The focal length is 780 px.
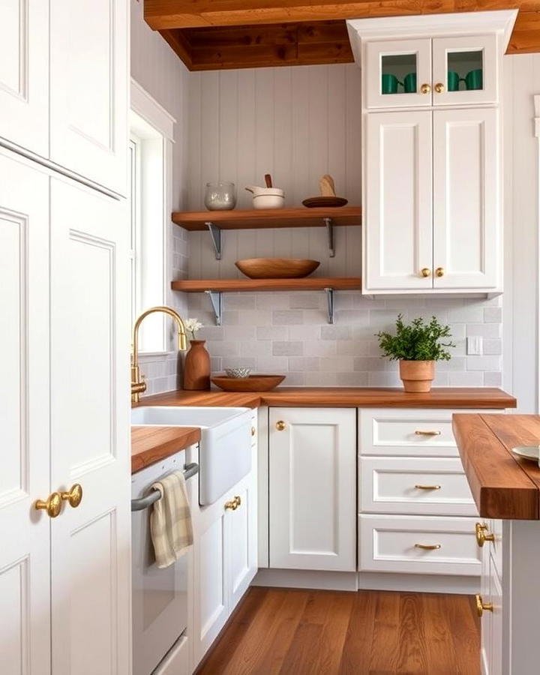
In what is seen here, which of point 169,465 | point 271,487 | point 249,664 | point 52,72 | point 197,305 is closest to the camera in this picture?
point 52,72

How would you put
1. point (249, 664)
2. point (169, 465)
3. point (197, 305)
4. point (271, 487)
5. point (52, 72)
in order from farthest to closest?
point (197, 305)
point (271, 487)
point (249, 664)
point (169, 465)
point (52, 72)

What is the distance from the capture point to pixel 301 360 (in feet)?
13.7

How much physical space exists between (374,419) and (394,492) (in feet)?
1.11

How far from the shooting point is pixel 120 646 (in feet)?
5.68

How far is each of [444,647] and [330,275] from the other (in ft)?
6.43

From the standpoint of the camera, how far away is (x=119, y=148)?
1721 mm

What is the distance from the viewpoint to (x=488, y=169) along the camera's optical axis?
3.63 metres

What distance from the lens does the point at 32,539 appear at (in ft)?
4.30

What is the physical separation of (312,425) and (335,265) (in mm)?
1011

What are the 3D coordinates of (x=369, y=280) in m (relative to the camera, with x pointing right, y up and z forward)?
(0.47, 0.27, 3.70)

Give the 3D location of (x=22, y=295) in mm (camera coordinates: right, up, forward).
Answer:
(-410, 69, 1301)

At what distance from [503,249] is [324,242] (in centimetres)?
92

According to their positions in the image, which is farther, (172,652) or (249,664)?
(249,664)

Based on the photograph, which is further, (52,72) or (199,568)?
(199,568)

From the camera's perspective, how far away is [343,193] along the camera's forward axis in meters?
4.17

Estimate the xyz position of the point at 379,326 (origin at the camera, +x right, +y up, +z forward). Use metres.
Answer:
(0.57, 0.06, 4.12)

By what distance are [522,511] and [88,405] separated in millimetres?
837

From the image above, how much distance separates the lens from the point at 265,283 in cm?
393

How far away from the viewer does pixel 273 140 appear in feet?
14.0

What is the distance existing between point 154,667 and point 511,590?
3.74 feet

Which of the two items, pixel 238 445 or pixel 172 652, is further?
pixel 238 445

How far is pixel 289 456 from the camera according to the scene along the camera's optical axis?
3.56 metres
